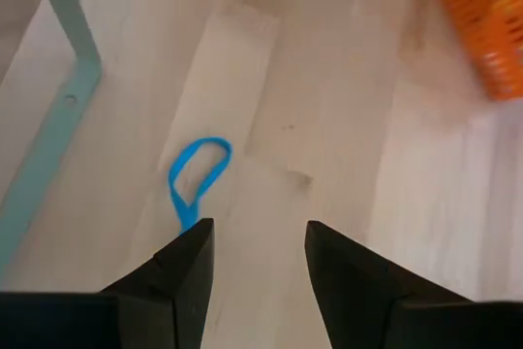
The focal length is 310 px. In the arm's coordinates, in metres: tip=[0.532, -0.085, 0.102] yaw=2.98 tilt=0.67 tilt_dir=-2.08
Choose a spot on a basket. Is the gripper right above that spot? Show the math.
Basket: pixel (493, 22)
Where the gripper would land: (209, 248)
Offset right in the image ≈ 0.202 m
Offset up in the image ≈ 0.165 m
Image right, in the arm's axes = (cos(yaw), sin(yaw)) = (cos(2.98), sin(2.98)) = (-0.987, 0.161)
Image up, in the arm's axes = (-sin(yaw), cos(yaw)) = (-0.161, -0.987)
Move = offset right × image right + offset up × image up = 0.202 × (-0.987, 0.161) + 0.165 × (-0.161, -0.987) = (-0.226, -0.130) m
Target = tip + move = (0.532, -0.085) + (-0.226, -0.130) = (0.306, -0.215) m
Distance to move = √((-0.226)² + (-0.130)²) = 0.261 m
Lined up (within 0.02 m)? 0.261 ≥ 0.02, so no
